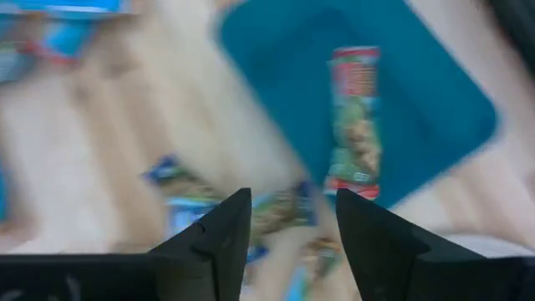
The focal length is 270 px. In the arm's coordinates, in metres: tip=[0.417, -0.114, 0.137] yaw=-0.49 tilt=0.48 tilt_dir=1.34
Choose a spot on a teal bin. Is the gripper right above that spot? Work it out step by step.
Teal bin: at (282, 34)
Spot straight below the gripper: (300, 188)
Error right in the picture ≈ -0.015 m
Error up in the picture ≈ 0.143 m
Picture right, in the arm's axes = (cos(yaw), sin(yaw)) = (cos(-0.49), sin(-0.49)) = (0.882, -0.471)
Picture up, in the arm's axes = (-sin(yaw), cos(yaw)) = (0.471, 0.882)
Move = error right · picture right + error up · picture up = -0.015 · (0.882, -0.471) + 0.143 · (0.471, 0.882) = (0.054, 0.133) m
Target = tip + move = (0.417, -0.114) + (0.054, 0.133) = (0.471, 0.019) m
Length of the move = √(0.054² + 0.133²) = 0.144 m
Lined up (within 0.02 m)? 0.144 ≥ 0.02, so no
